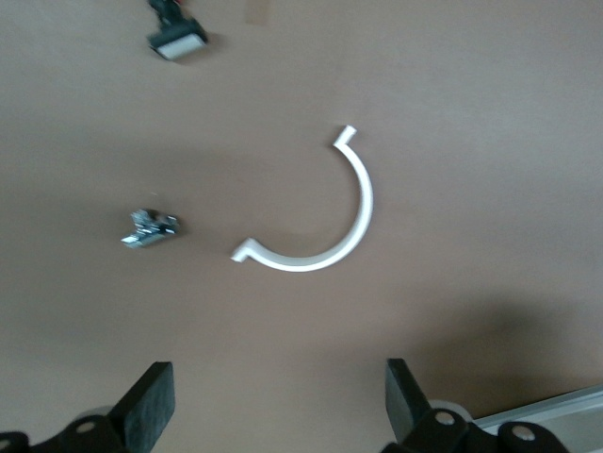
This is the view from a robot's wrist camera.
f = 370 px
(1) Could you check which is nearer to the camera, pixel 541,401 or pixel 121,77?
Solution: pixel 121,77
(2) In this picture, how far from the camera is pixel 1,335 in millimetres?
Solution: 461 millimeters
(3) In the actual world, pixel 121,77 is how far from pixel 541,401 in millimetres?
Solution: 655 millimeters
